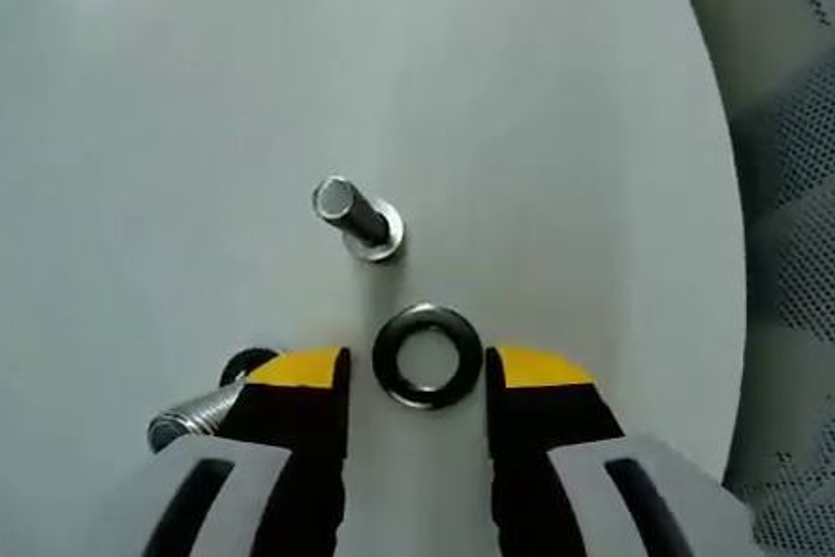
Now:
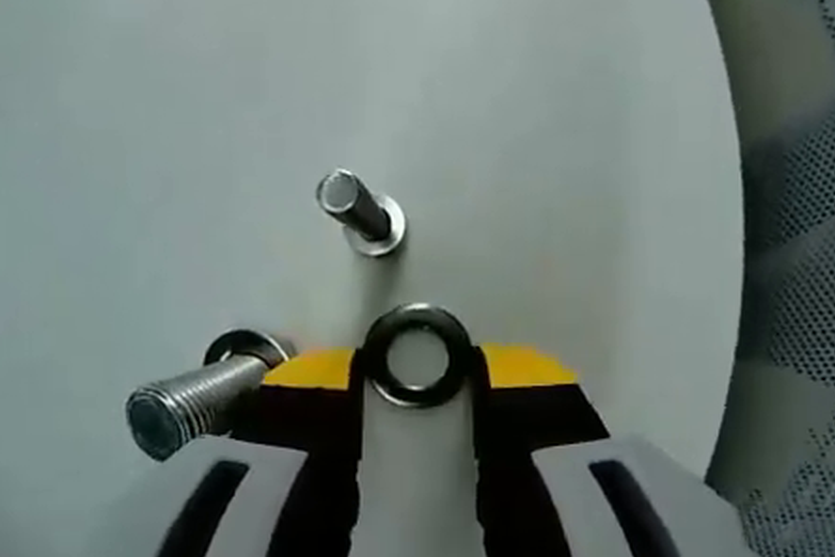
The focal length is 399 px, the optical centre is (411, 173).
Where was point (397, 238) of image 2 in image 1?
[396, 242]
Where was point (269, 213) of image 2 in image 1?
[266, 229]
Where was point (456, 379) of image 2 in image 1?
[467, 379]
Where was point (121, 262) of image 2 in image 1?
[125, 293]
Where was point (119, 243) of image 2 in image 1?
[121, 275]
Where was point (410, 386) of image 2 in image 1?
[422, 388]
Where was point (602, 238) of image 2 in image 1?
[596, 219]
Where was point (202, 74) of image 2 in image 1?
[186, 99]
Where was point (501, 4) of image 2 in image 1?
[473, 1]
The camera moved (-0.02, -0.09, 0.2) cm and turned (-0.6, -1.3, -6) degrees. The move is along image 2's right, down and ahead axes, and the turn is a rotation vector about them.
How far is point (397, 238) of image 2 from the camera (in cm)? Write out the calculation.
In image 1: (396, 242)
Lens distortion: small
Without the rotation = (396, 242) rotated by (0.6, 1.3, 6) degrees = (398, 236)
Parallax in y = 236 - 238 = -2 px, too small to triangulate
Depth by eye ≈ 12.9 cm
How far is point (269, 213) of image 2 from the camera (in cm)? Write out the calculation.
In image 1: (266, 229)
Lens distortion: small
Without the rotation = (266, 229) rotated by (0.6, 1.3, 6) degrees = (272, 209)
Parallax in y = 209 - 213 = -4 px, too small to triangulate
Depth by eye ≈ 13.9 cm
